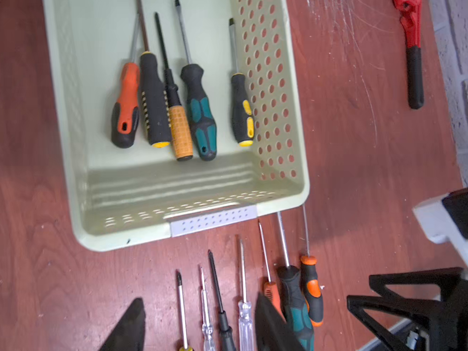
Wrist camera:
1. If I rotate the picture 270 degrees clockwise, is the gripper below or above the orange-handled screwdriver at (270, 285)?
below
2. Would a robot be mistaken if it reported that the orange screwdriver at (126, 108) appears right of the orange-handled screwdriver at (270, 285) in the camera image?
yes
